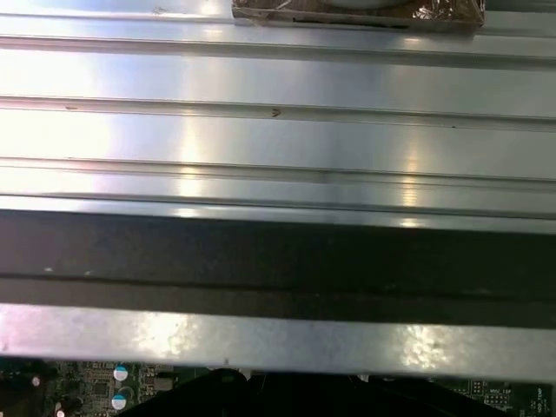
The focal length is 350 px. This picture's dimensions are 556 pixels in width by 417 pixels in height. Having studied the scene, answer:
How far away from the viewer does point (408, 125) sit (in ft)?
0.740

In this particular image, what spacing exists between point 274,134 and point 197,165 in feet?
0.179

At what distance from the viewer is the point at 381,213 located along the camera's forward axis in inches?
9.04

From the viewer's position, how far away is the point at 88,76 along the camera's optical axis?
22.6 cm

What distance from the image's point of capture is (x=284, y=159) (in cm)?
22.6

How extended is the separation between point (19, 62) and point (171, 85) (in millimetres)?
102

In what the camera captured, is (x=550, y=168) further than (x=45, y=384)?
Yes

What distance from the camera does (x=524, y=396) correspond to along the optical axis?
187 mm

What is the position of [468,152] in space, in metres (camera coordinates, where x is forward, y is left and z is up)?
(0.225, -0.127, 0.039)

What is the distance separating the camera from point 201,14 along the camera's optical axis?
0.226 m

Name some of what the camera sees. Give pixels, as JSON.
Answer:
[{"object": "case wall", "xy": [278, 260]}]

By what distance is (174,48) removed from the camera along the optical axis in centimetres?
22.7

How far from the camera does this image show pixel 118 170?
0.745 ft

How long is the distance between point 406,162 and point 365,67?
0.068m

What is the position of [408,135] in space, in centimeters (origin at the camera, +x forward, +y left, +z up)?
(22.6, -8.7, 5.1)

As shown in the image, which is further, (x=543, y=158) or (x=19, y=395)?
(x=543, y=158)

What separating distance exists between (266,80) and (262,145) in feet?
0.141

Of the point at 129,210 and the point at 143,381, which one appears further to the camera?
the point at 129,210
